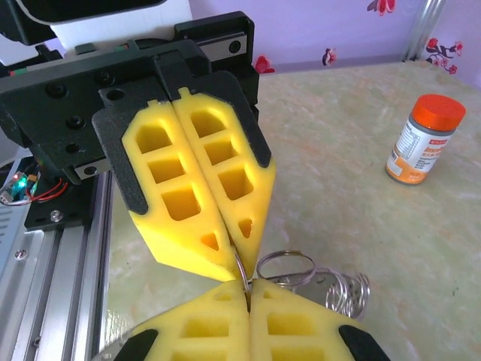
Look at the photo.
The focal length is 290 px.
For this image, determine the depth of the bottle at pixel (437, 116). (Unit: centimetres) 32.1 cm
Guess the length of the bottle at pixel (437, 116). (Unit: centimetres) 11.5 cm
